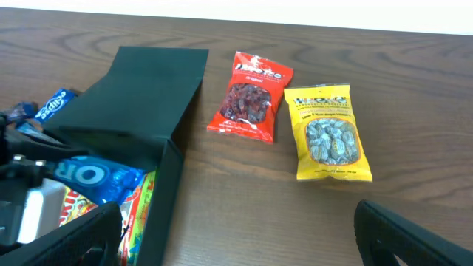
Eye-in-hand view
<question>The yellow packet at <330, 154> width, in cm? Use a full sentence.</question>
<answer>The true width of the yellow packet at <330, 154> is 9 centimeters.</answer>
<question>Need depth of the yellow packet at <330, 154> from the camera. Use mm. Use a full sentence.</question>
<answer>Seen from the camera, the yellow packet at <330, 154> lies at a depth of 353 millimeters.</answer>
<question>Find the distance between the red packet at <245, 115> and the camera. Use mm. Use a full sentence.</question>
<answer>The camera is separated from the red packet at <245, 115> by 393 millimeters.</answer>
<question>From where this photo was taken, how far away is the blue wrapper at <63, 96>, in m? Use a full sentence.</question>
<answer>From where the picture was taken, the blue wrapper at <63, 96> is about 0.45 meters away.</answer>
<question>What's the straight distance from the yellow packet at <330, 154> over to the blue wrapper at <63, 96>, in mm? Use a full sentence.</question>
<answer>The segment joining the yellow packet at <330, 154> and the blue wrapper at <63, 96> has a length of 483 millimeters.</answer>
